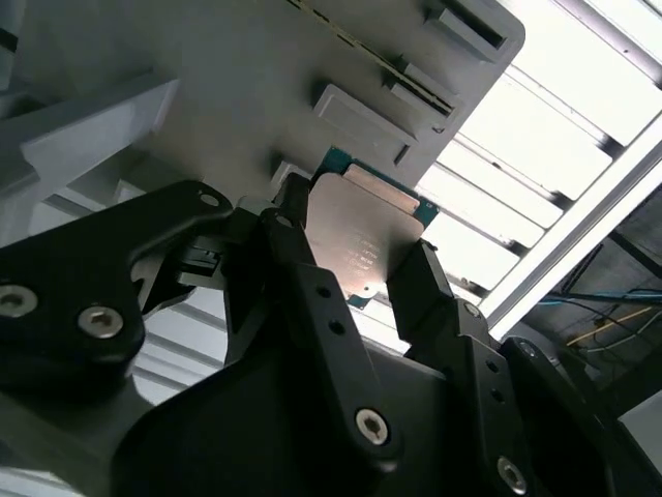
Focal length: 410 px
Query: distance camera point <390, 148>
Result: 21.9cm
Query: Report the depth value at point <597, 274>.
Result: 124.2cm
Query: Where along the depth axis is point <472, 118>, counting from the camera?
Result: 22.7cm
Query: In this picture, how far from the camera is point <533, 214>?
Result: 25.8cm
